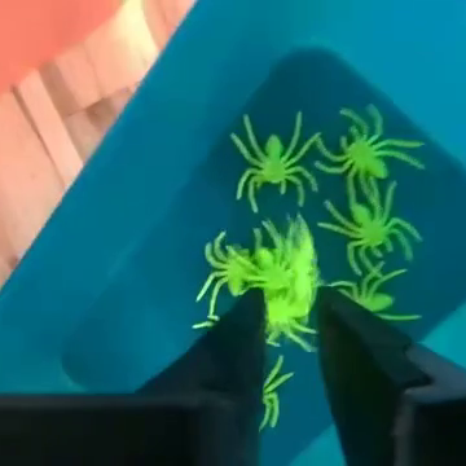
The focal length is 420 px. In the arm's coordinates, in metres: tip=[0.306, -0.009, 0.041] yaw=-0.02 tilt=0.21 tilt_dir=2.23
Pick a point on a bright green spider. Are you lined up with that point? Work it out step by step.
Bright green spider: pixel (276, 379)
Where the gripper would land: (302, 259)
Error right in the image ≈ -0.009 m
Error up in the image ≈ -0.049 m
Image right, in the arm's axes = (cos(yaw), sin(yaw)) = (cos(-0.02), sin(-0.02)) = (1.000, -0.020)
Image up, in the arm's axes = (-sin(yaw), cos(yaw)) = (0.020, 1.000)
Move = error right × image right + error up × image up = -0.009 × (1.000, -0.020) + (-0.049) × (0.020, 1.000) = (-0.010, -0.049) m
Target = tip + move = (0.306, -0.009) + (-0.010, -0.049) = (0.296, -0.058) m
Length of the move = √((-0.010)² + (-0.049)²) = 0.050 m
Lined up (within 0.02 m)? 0.050 ≥ 0.02, so no
